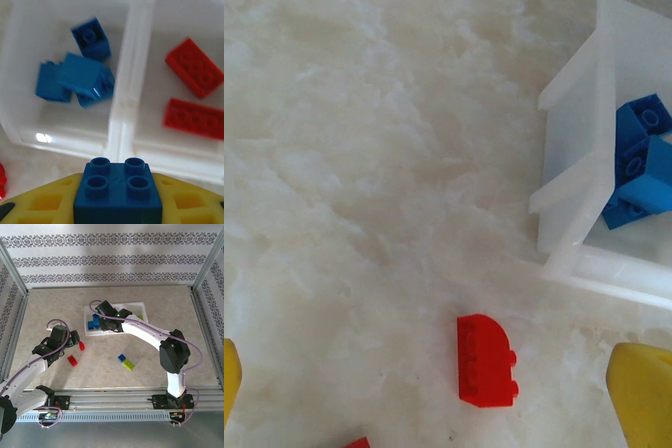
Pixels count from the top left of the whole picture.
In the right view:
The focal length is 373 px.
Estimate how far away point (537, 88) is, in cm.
30.4
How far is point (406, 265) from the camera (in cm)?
23.4
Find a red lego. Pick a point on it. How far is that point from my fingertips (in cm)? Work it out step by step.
Where the fingertips would meet: at (423, 360), depth ≈ 9.4 cm
Red lego: at (486, 360), depth ≈ 19.7 cm
Ahead = object depth - fingertip depth = 19.7 - 9.4 = 10.3 cm
Right of the fingertips ≈ 3.4 cm
Down from the fingertips ≈ 3.8 cm
Straight-line distance = √(ahead² + right² + down²) = √(10.3² + 3.4² + 3.8²) = 11.5 cm
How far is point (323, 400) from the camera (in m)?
0.20
